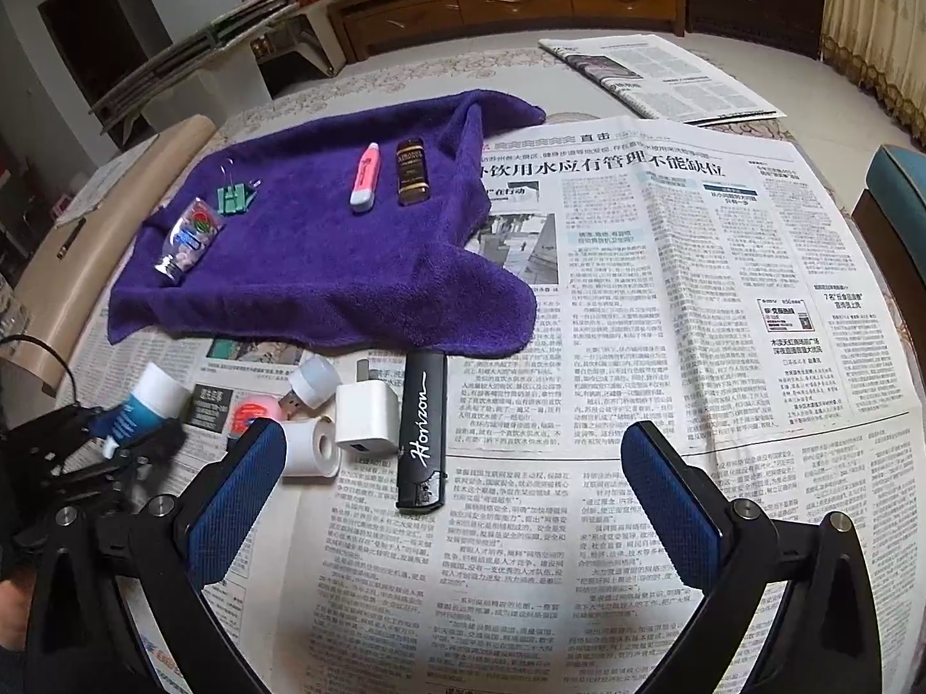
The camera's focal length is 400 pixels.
Input: If a marble started at the white roll and rolled straight toward the right edge of the photo, would it cross the photo's centre line?
Output: yes
Input: In a 1x2 grid whose cells are indexed by increasing x, which cell contains the white roll, column 1 or column 0?
Output: column 0
